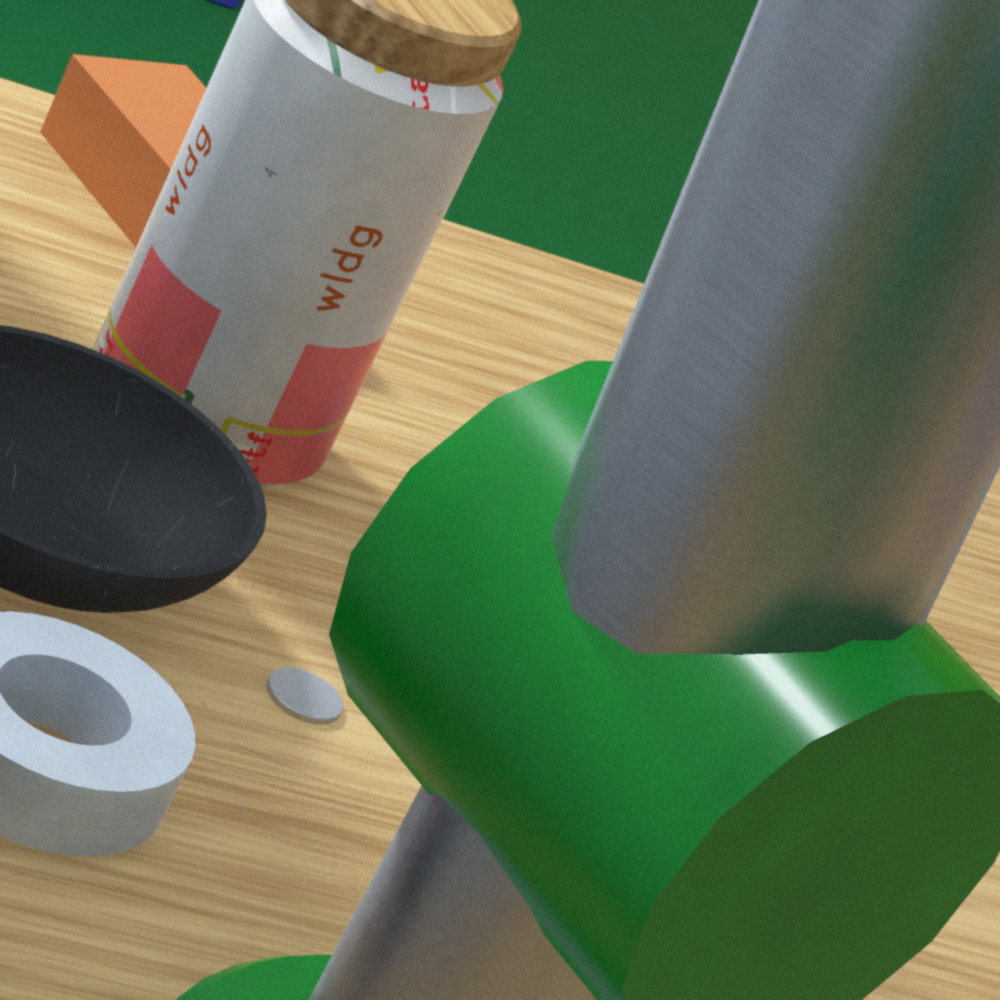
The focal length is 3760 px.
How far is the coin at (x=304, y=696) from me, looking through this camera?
Approx. 92.4 cm.
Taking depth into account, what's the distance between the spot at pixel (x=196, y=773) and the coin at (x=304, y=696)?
Approx. 5.2 cm.
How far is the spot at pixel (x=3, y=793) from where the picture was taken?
Approx. 81.9 cm.
